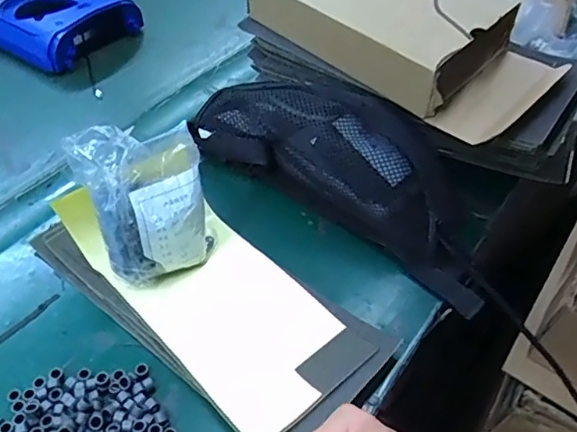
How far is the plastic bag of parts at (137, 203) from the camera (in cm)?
45.2
